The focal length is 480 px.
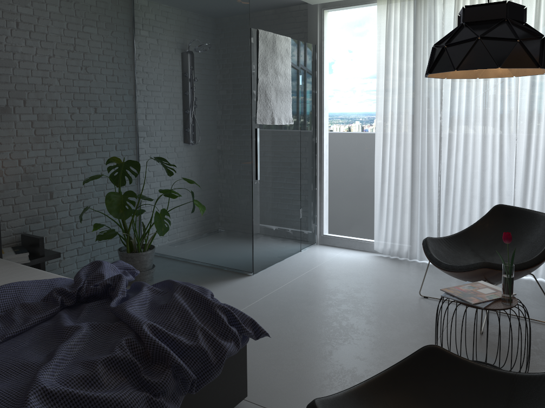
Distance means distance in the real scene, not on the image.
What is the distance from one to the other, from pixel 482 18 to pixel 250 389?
6.98 ft

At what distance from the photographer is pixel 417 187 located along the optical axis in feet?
14.6

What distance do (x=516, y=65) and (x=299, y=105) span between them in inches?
107

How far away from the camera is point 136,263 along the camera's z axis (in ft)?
12.9

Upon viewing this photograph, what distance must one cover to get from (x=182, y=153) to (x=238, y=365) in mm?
2571

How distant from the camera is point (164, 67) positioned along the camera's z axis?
440cm

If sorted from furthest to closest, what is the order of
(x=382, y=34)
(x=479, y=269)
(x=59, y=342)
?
(x=382, y=34)
(x=479, y=269)
(x=59, y=342)

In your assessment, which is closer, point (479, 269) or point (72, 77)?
point (479, 269)

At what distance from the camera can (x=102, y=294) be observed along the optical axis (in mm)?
2223

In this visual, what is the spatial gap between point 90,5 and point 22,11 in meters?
0.65

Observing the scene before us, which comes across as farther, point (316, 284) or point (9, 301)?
point (316, 284)

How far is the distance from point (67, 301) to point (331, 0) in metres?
3.62

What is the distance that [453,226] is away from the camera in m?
4.32

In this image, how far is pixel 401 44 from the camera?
4.26m

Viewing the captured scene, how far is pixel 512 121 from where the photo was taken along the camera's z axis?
3928 millimetres

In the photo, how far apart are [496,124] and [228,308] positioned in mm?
3050

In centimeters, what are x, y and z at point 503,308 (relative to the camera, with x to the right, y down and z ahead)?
(111, 50, 236)

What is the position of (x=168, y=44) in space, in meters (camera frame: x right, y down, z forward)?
(-0.97, -1.48, 4.34)

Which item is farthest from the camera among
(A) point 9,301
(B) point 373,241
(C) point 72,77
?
(B) point 373,241

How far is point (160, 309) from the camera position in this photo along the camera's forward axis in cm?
197

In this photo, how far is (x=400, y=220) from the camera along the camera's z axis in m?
4.60

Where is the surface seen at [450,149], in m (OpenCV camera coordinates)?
(1.56, -0.48, 4.18)

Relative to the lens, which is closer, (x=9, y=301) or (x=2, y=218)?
(x=9, y=301)
